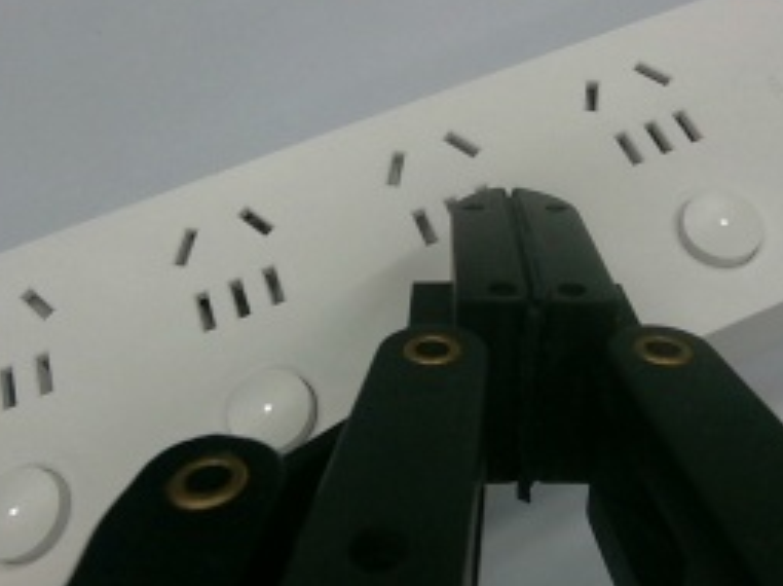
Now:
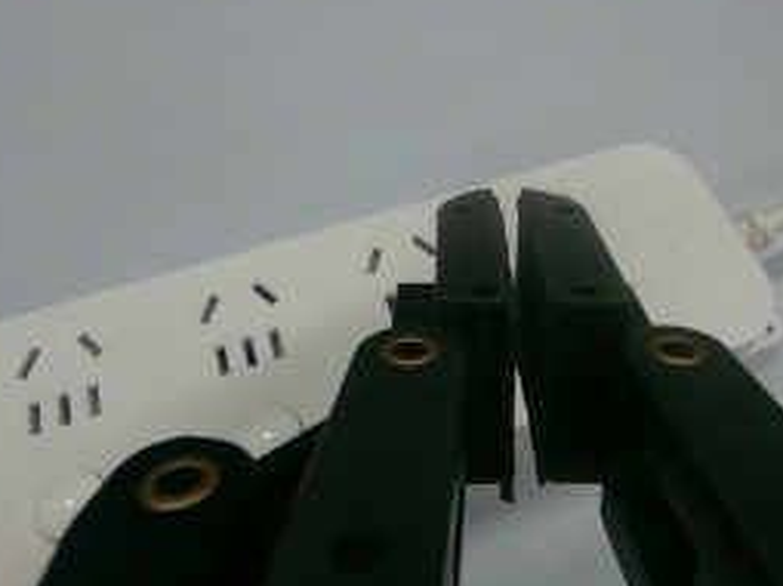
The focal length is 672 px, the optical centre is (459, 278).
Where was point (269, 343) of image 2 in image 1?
[265, 286]
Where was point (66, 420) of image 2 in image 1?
[10, 402]
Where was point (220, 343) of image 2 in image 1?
[201, 290]
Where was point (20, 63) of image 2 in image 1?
out of view
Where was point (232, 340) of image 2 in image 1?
[217, 285]
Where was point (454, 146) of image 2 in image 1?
[491, 30]
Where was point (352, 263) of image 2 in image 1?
[367, 174]
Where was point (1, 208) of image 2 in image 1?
out of view
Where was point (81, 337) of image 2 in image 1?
[27, 294]
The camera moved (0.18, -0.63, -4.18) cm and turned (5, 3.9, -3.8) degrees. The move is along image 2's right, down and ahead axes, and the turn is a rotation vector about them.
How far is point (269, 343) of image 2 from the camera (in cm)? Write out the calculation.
In image 1: (265, 286)
Lens distortion: small
With the camera's turn undone = (265, 286) rotated by (-5, -3.9, 3.8) degrees = (211, 331)
Shift in x = 211 - 269 = -58 px
Pixels from centre = 211 - 459 = -248 px
Depth = (focal length * move right - pixels from centre * move ahead) / shift = (672 * 0.18 - (-248) * (-4.18)) / (-58) = (120.96 - 1036.64) / (-58) = -915.68 / (-58) = 15.8 cm
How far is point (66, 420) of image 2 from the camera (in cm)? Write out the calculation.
In image 1: (10, 402)
Lens distortion: small
With the camera's turn undone = (10, 402) rotated by (-5, -3.9, 3.8) degrees = (-79, 438)
Shift in x = -79 - 66 = -145 px
Pixels from centre = -79 - 459 = -538 px
Depth = (focal length * move right - pixels from centre * move ahead) / shift = (672 * 0.18 - (-538) * (-4.18)) / (-145) = (120.96 - 2248.84) / (-145) = -2127.88 / (-145) = 14.7 cm
